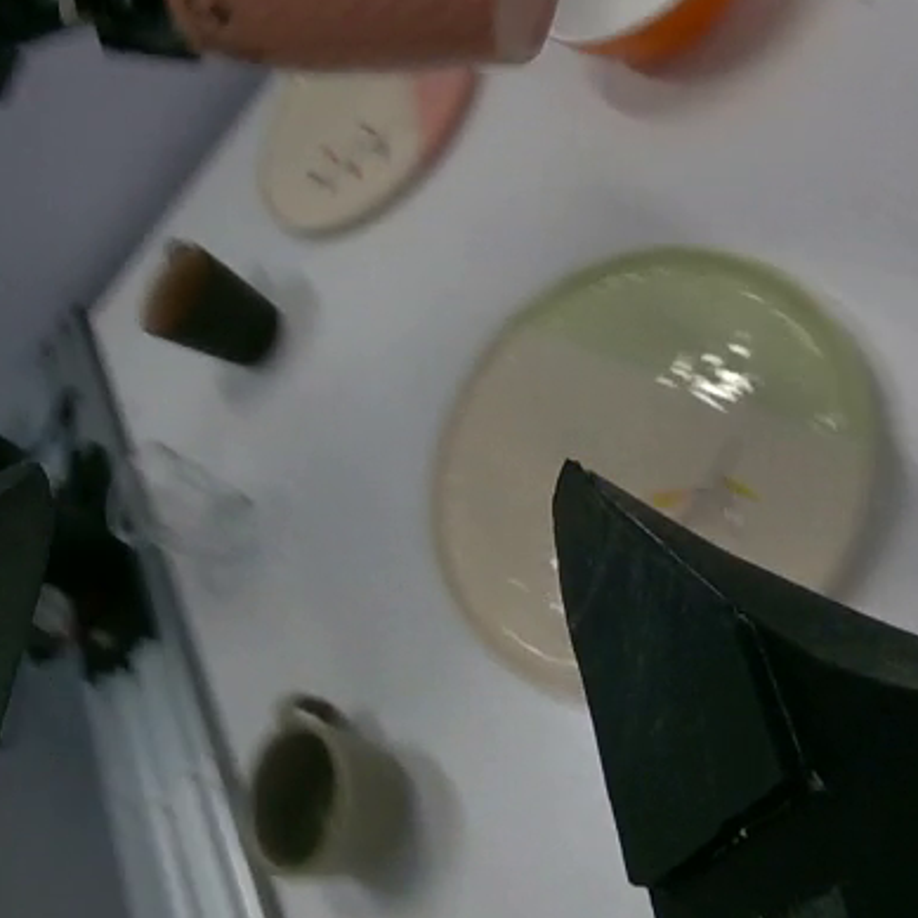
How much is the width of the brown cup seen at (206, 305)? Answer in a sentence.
It measures about 2.2 in.
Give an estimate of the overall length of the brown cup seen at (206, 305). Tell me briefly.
Looks like 3.5 in.
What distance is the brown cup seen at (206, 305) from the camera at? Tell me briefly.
23.8 in.
